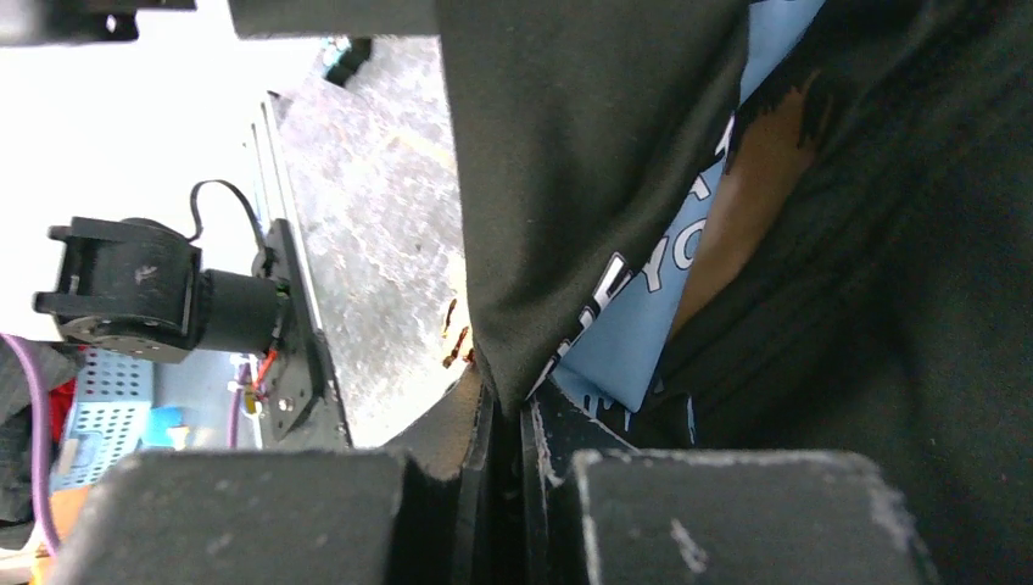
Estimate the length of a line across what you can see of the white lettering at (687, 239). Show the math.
Physical size ~ 1.0 cm
Opposite edges: (678, 265), (693, 223)
Size in the image = sqrt((693 - 678)**2 + (265 - 223)**2) = 45 px
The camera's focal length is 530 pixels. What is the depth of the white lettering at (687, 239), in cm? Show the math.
Depth = focal length * physical size / size in the image = 530 * 1.0 / 45 = 11.8 cm
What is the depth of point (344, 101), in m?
0.442
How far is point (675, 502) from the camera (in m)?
0.032
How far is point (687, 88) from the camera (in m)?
0.096
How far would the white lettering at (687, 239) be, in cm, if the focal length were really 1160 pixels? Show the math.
Depth = focal length * physical size / size in the image = 1160 * 1.0 / 45 = 25.8 cm
